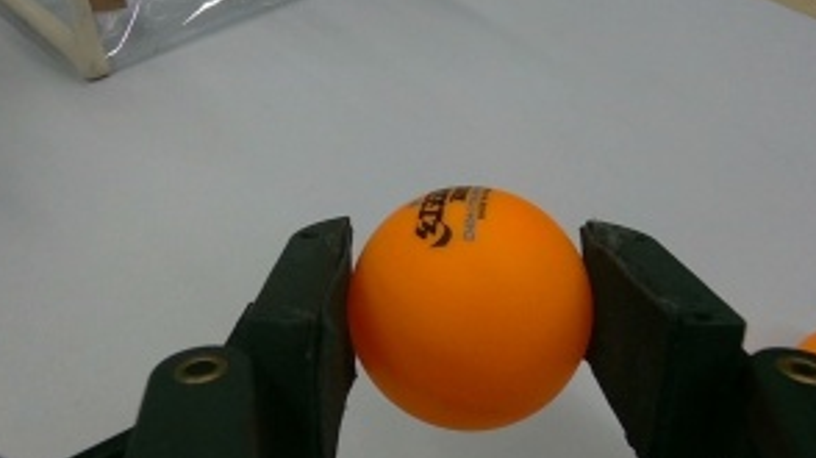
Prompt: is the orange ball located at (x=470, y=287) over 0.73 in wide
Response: yes

